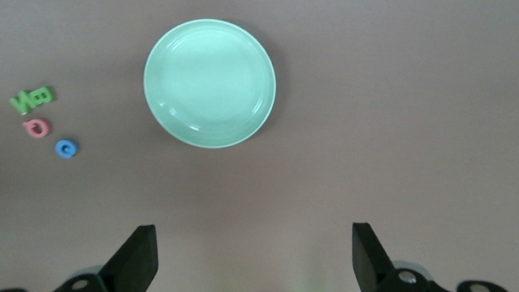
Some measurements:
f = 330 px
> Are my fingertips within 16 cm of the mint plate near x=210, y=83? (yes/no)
No.
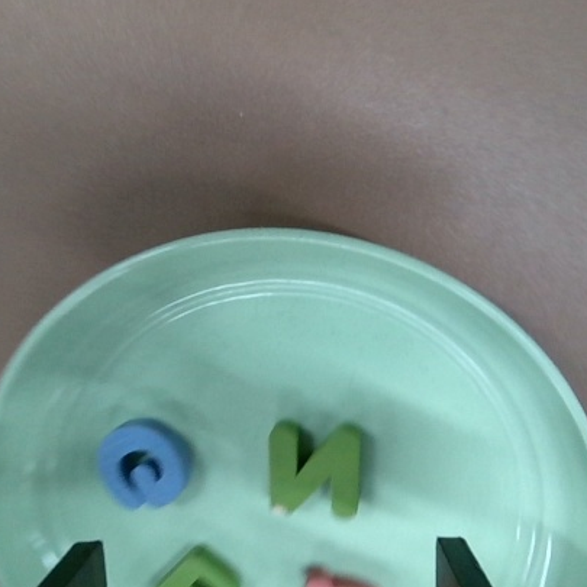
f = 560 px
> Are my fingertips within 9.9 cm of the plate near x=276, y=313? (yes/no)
Yes.
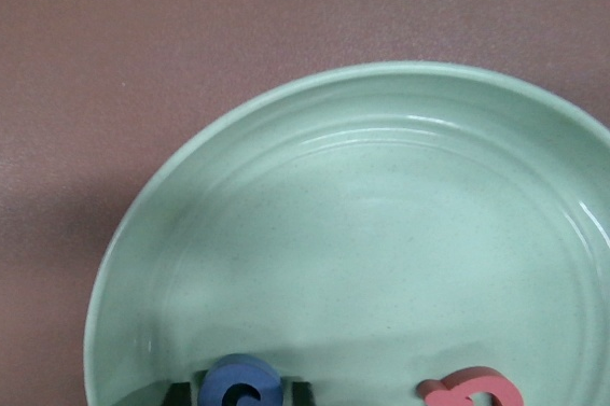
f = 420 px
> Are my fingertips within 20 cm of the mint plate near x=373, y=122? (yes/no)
Yes.
